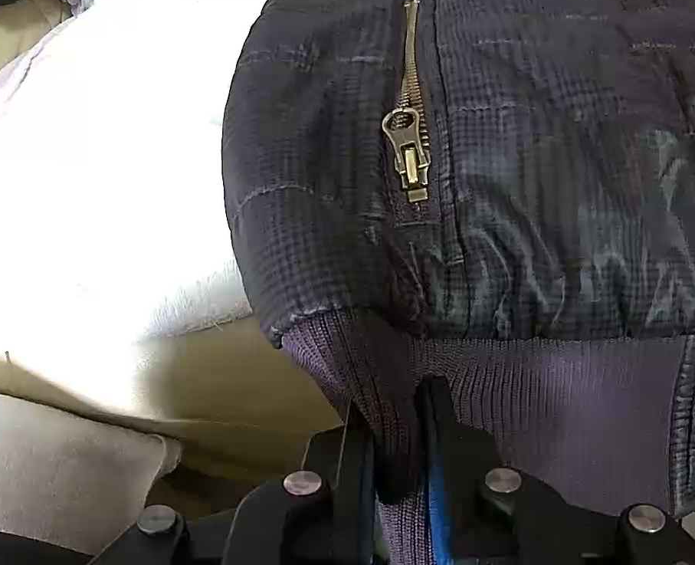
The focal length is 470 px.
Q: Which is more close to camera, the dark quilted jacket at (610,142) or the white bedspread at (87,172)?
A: the dark quilted jacket
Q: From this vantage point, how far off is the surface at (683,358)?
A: approx. 158 mm
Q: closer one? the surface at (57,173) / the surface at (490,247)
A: the surface at (490,247)
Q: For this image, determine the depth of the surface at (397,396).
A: approx. 113 mm
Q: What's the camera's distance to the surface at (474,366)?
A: approx. 161 mm
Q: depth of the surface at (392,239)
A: approx. 166 mm
